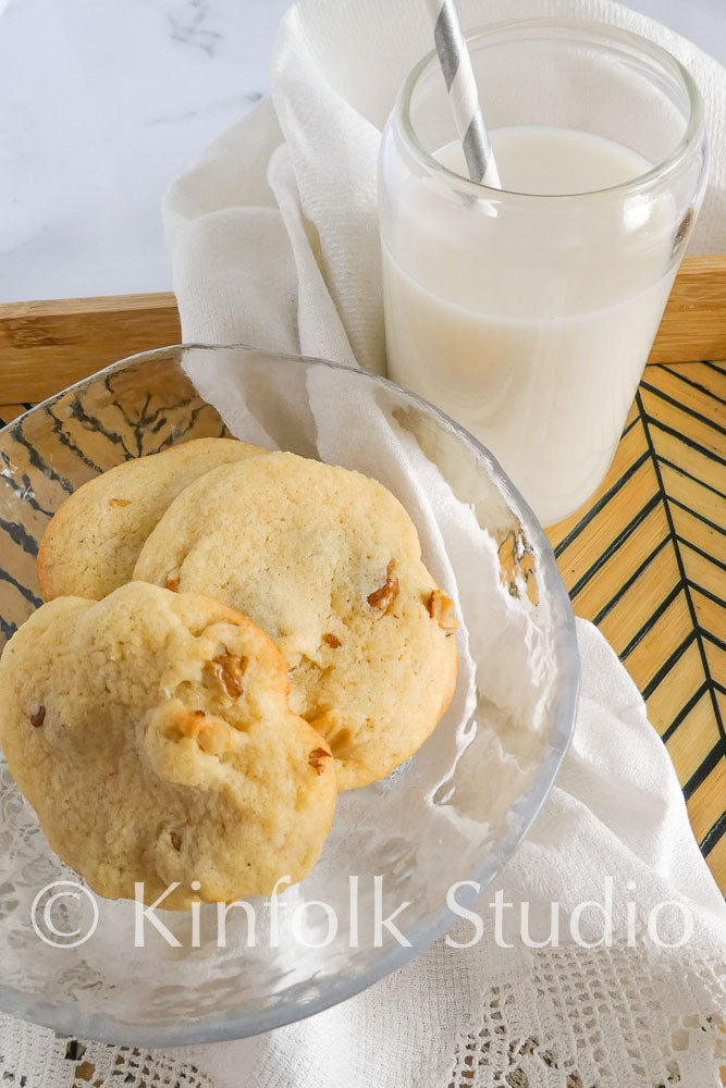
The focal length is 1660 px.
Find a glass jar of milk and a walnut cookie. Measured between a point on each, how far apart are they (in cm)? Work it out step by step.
Glass jar of milk: at (540, 245), depth ≈ 38.2 cm
Walnut cookie: at (320, 596), depth ≈ 38.4 cm
Gap in the image plane ≈ 9.5 cm
Depth gap = 38.4 − 38.2 = 0.2 cm
Total distance = √(gap in the image plane² + depth gap²) = √(9.5² + 0.2²) = 9.5 cm
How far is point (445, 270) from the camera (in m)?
0.397
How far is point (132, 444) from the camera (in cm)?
45.0
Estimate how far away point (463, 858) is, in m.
0.383
